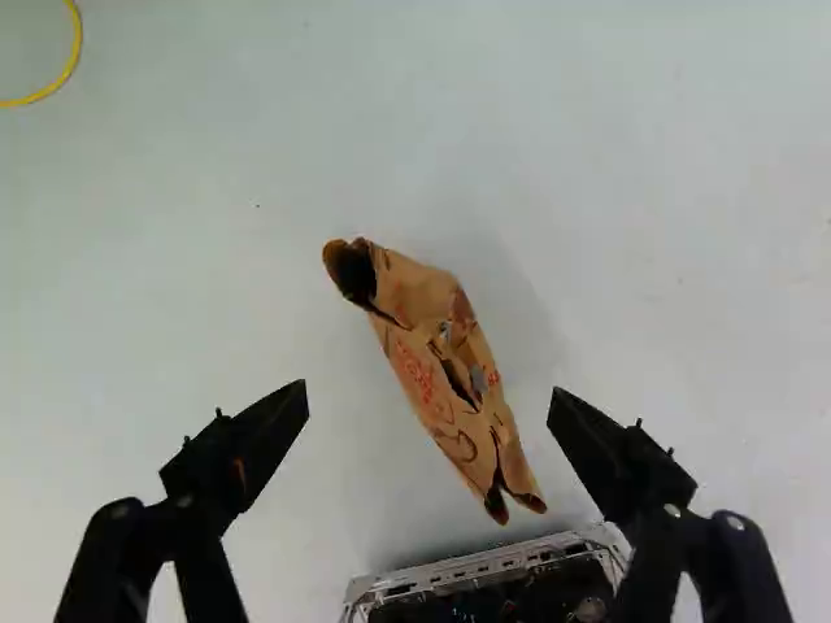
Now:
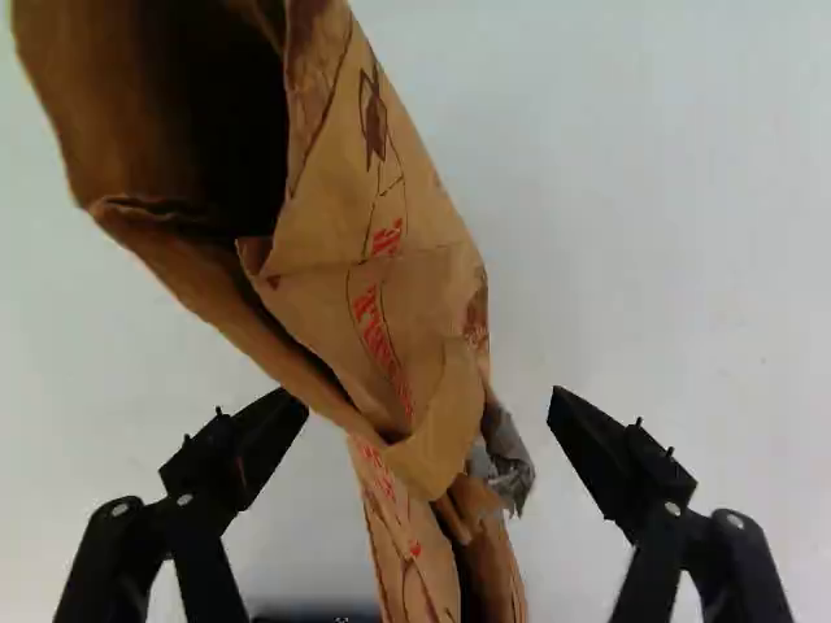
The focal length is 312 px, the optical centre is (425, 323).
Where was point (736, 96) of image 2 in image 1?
[580, 135]
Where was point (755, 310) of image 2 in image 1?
[657, 251]
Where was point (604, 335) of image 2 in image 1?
[558, 300]
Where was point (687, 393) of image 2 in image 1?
[635, 320]
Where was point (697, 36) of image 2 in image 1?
[542, 115]
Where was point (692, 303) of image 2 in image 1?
[609, 261]
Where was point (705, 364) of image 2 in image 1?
[638, 297]
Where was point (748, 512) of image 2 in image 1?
[737, 395]
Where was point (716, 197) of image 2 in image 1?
[593, 195]
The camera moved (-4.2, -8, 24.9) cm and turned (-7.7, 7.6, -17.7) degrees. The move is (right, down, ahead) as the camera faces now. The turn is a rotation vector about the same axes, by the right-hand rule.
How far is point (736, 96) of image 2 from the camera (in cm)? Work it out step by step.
In image 1: (580, 135)
Lens distortion: too large to triangulate
Estimated depth ≈ 37.6 cm
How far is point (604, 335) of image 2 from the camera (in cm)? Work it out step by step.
In image 1: (558, 300)
Lens distortion: small
With the camera's turn undone = (558, 300) rotated by (7.7, -7.6, 17.7) degrees = (520, 294)
Shift in x = 520 − 604 = -84 px
Pixels from centre = 520 − 425 = 95 px
Depth = (focal length × move right − pixels from centre × move ahead) ÷ shift = (312 × (-4.2) − 95 × 24.9) ÷ (-84) = (-1310.4 − 2365.5) ÷ (-84) = -3675.9 ÷ (-84) = 43.8 cm
